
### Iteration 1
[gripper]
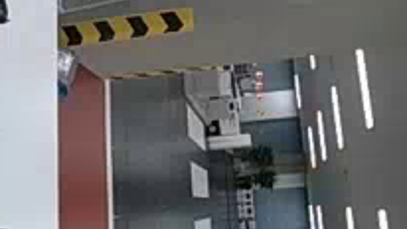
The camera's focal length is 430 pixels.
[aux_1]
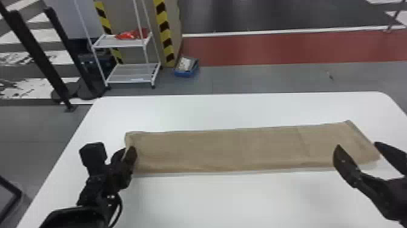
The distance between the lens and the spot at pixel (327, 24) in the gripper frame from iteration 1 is 2.44 metres.

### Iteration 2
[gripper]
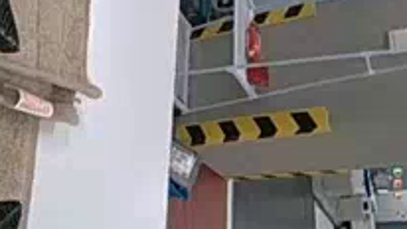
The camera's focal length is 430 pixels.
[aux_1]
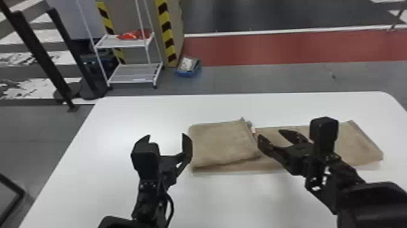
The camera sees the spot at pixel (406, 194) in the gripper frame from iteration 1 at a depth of 5.14 metres.

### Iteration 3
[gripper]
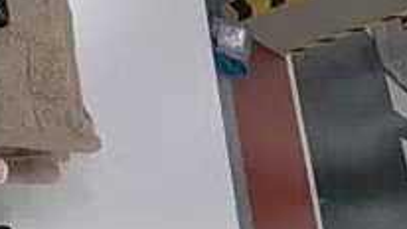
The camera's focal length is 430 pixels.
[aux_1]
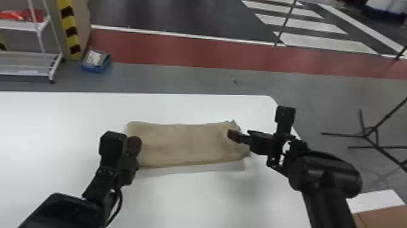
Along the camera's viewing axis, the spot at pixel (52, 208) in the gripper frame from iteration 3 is 0.24 metres out.
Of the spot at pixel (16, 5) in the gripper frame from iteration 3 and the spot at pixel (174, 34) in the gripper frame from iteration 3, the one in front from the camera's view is the spot at pixel (16, 5) in the gripper frame from iteration 3.
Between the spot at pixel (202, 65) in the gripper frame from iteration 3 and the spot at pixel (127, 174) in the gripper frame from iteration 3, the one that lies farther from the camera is the spot at pixel (202, 65) in the gripper frame from iteration 3.
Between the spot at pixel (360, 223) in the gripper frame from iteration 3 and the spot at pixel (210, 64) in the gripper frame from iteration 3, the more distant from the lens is the spot at pixel (360, 223) in the gripper frame from iteration 3.
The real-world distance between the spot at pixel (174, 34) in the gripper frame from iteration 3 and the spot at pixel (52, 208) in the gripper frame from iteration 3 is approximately 0.20 metres.
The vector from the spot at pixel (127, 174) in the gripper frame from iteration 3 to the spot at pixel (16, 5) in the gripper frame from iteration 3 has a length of 0.13 metres.
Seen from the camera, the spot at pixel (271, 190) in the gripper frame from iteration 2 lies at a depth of 4.28 metres.
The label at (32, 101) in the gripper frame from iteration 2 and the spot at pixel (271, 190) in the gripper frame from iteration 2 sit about 4.17 metres from each other.
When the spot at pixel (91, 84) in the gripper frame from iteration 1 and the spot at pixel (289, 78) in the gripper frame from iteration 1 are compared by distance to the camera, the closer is the spot at pixel (91, 84) in the gripper frame from iteration 1.
